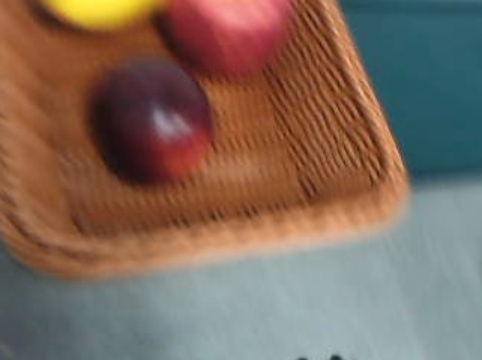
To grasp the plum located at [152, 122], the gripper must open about 2 inches.
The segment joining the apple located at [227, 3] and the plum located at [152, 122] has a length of 3 inches.
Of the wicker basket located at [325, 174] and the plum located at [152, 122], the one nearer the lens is the plum.
